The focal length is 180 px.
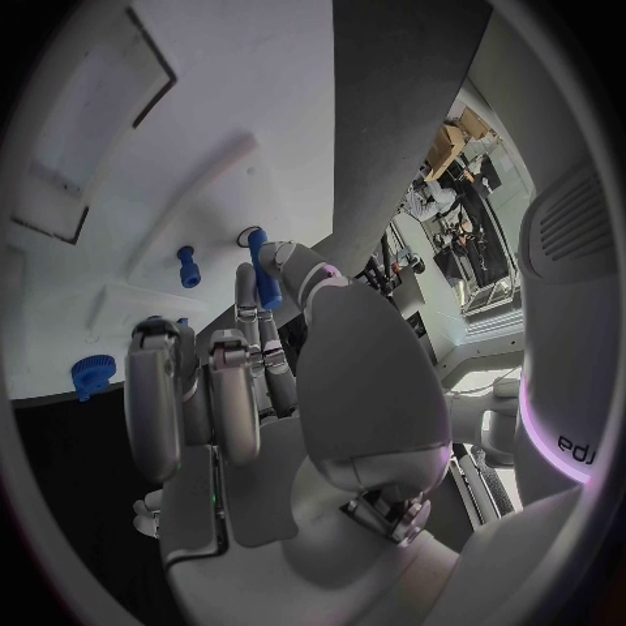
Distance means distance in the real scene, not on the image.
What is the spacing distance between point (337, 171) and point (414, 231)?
333.0 centimetres

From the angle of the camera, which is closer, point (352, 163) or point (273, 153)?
point (273, 153)

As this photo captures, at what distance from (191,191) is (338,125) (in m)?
0.10

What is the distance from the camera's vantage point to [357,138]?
0.11 m

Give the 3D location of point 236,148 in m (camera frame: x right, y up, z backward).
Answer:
(-0.037, 0.067, -0.070)

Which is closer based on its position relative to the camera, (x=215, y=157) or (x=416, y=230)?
(x=215, y=157)

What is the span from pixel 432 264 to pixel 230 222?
3.49 metres

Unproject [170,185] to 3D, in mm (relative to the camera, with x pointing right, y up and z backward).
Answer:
(-69, 50, -62)

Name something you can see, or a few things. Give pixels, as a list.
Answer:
- small blue peg [269,291]

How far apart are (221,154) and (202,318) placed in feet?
0.59

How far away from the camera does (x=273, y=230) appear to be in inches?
5.69

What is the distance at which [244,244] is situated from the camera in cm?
13.5

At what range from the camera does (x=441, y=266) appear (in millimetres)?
2573

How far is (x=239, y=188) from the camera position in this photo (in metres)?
0.09

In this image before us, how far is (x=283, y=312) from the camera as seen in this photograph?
18.37 inches

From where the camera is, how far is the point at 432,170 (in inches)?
57.93

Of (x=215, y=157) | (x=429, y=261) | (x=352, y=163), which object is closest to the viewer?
(x=215, y=157)

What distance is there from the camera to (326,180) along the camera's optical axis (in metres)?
0.13
